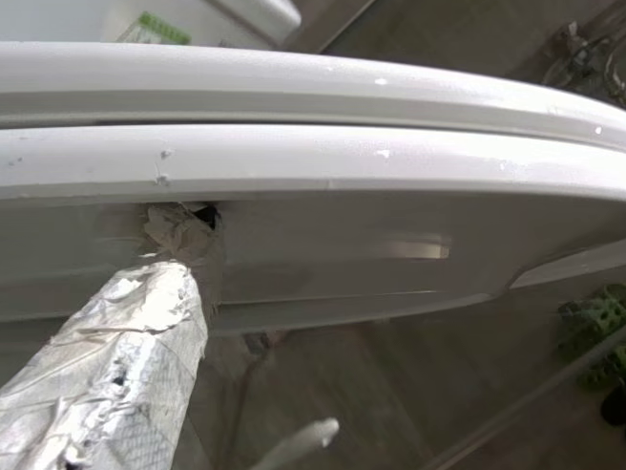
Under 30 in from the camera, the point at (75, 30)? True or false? True.
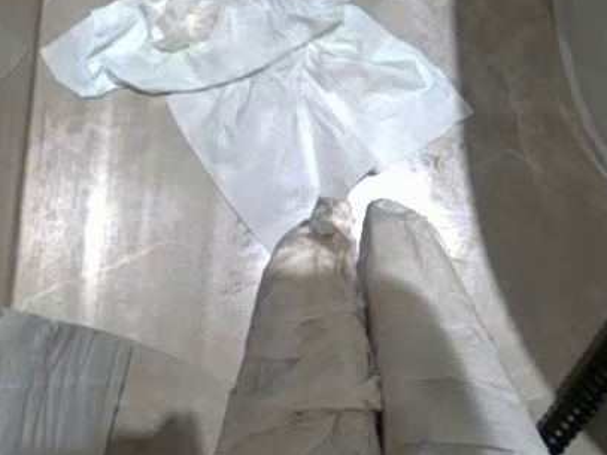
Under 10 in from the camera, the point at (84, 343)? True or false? False.
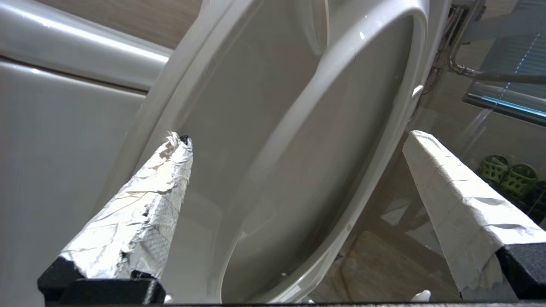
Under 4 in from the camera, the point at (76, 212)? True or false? False.
